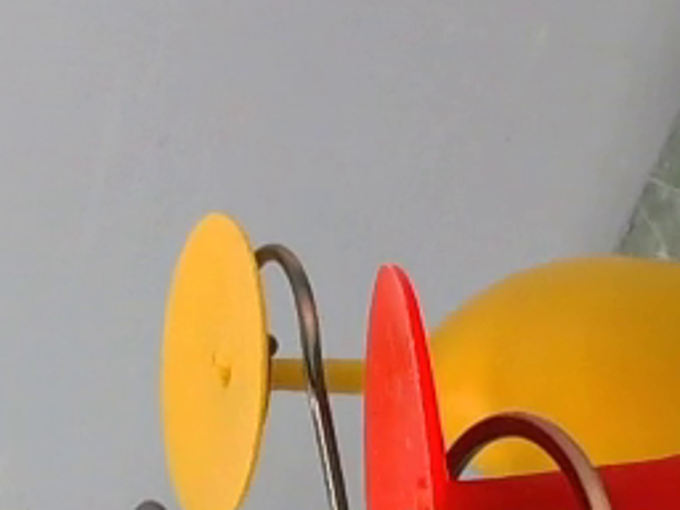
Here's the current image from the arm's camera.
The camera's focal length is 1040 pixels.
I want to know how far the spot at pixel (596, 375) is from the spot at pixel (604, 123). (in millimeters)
350mm

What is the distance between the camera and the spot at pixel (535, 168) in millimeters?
592mm

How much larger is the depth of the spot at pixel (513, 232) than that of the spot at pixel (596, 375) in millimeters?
339mm

